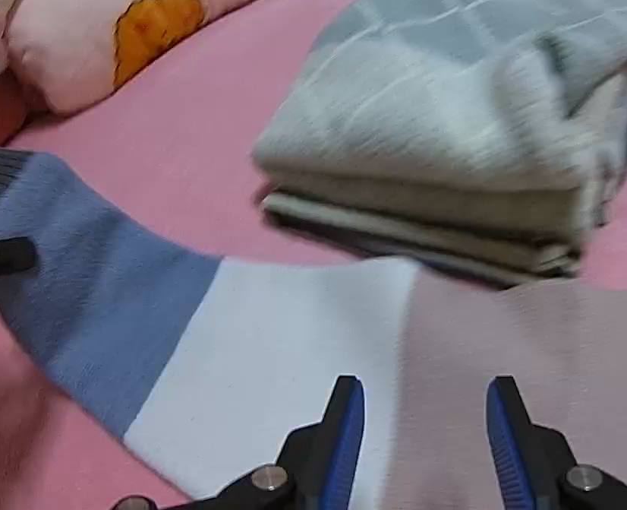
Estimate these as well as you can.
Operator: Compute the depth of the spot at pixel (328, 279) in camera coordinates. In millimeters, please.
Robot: Estimated at 267 mm.
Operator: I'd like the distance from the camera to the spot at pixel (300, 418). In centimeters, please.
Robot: 21.9 cm from the camera.
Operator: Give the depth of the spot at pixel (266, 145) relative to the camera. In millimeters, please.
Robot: Around 313 mm.
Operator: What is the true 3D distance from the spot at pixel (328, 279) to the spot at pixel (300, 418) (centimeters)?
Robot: Just about 8.3 cm.
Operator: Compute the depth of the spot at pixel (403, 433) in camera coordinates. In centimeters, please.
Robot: About 19.7 cm.
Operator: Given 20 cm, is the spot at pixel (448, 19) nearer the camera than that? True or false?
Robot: false
